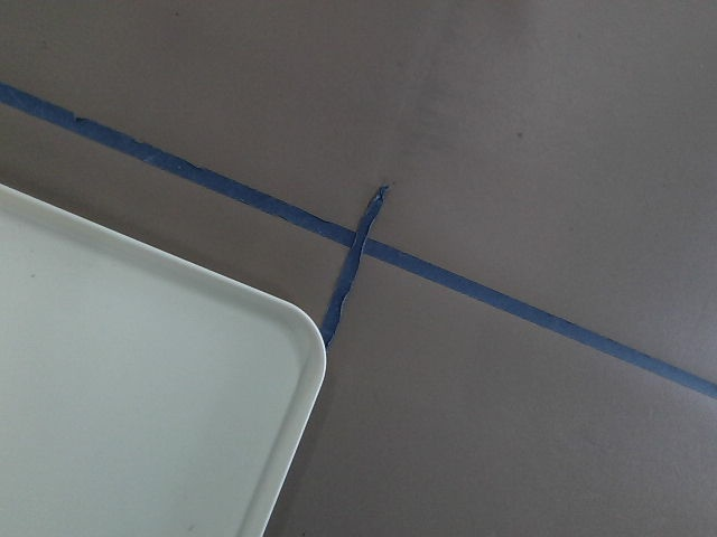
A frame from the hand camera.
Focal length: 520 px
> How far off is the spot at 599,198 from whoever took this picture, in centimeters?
36.1
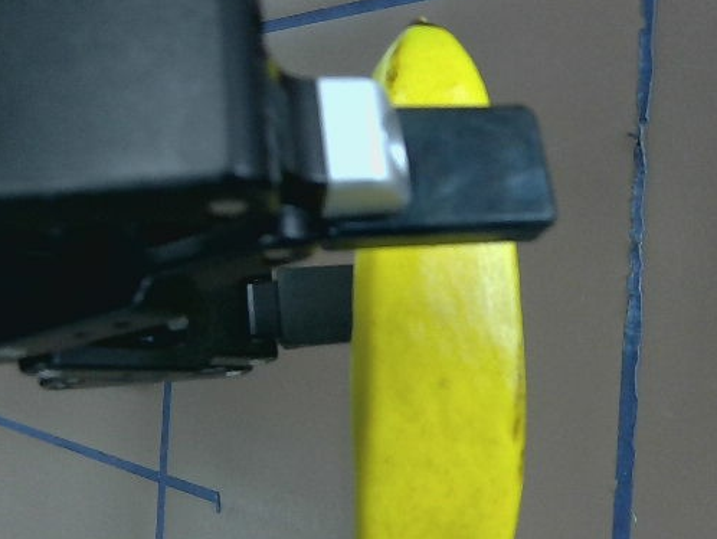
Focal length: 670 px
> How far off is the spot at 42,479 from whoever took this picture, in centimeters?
72.5
